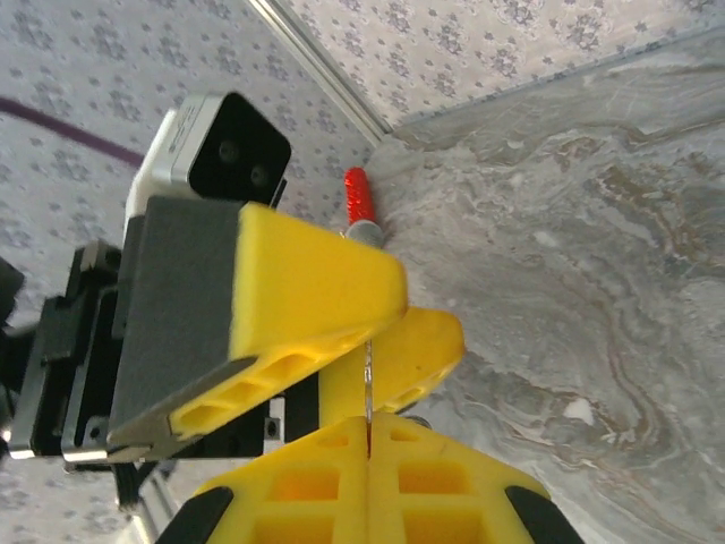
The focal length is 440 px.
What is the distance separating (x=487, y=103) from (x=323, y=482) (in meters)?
0.69

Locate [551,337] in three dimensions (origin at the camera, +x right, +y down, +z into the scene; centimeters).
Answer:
(15.8, 5.4, 37.2)

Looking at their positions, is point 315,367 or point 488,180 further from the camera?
point 488,180

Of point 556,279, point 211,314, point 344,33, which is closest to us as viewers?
point 211,314

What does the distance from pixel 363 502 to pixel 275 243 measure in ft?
0.17

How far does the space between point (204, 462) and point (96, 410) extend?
578 millimetres

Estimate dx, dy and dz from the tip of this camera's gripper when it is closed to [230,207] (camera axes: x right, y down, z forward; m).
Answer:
(-0.030, -0.049, 0.003)

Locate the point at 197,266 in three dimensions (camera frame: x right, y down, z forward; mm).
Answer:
(-36, -1, 95)

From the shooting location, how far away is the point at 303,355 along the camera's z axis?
0.10 meters

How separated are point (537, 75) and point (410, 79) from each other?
221mm

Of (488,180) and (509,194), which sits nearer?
(509,194)

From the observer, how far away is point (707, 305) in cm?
30.5

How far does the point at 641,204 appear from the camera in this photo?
1.271ft

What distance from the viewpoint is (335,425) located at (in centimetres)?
8.5

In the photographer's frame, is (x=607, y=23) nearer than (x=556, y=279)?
No

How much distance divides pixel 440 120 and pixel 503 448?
1.830 ft

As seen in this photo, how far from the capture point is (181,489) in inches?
24.24

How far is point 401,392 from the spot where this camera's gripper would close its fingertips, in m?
0.06

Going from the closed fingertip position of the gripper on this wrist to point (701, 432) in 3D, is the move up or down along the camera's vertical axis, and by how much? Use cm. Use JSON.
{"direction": "down", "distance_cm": 6.2}

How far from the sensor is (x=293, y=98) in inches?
31.53

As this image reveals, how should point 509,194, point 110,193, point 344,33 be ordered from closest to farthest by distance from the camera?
point 509,194, point 110,193, point 344,33

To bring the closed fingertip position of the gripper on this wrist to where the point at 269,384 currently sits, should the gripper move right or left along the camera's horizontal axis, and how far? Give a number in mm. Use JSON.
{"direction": "left", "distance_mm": 22}

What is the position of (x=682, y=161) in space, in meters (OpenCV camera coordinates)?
(0.280, -0.098, 0.385)

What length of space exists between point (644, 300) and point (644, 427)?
0.10 metres

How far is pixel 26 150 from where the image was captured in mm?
574

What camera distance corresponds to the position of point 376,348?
0.505 feet

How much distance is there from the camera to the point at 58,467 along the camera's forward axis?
24.00 inches
